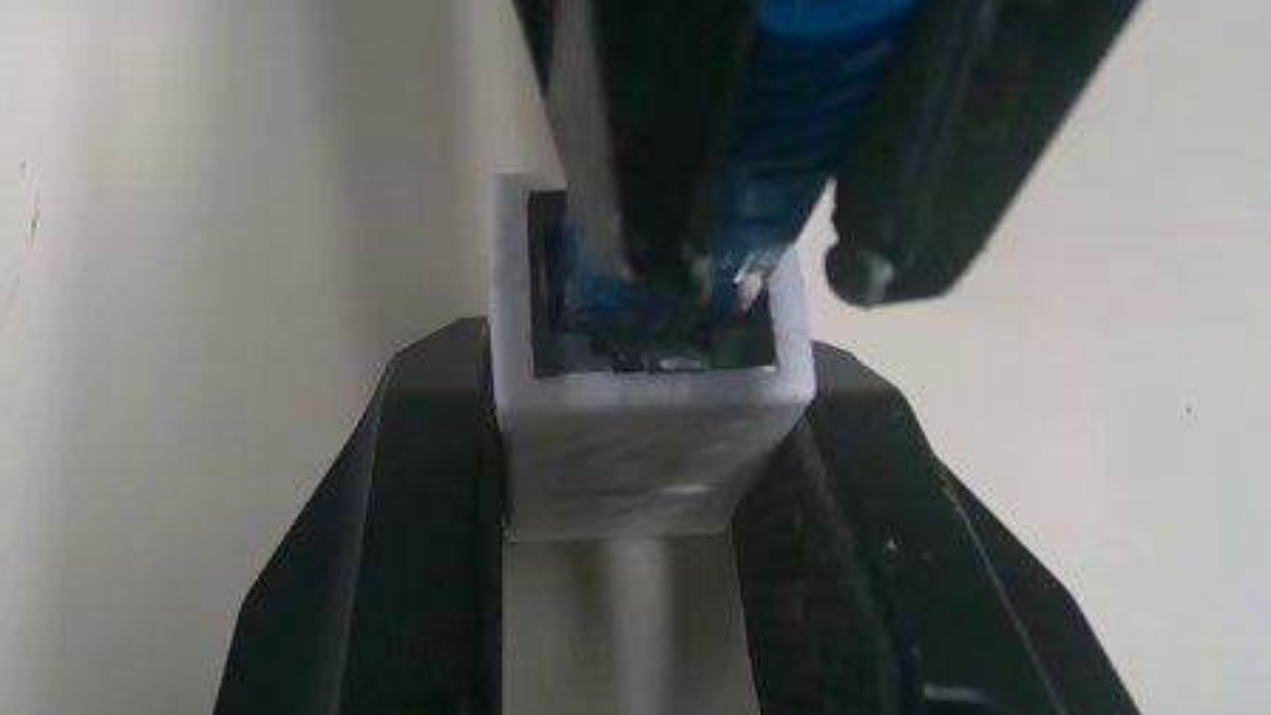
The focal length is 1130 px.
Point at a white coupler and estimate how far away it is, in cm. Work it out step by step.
Location: (648, 421)
Endpoints: (492, 358), (812, 358)
Size in the image = 812 − 492 = 320 px
Real size ≈ 2.1 cm
Distance from the camera = focal length × real size / size in the image = 1130 × 2.1 / 320 = 7.4 cm
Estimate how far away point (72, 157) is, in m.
0.11
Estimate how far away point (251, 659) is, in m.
0.06
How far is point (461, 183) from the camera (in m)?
0.11
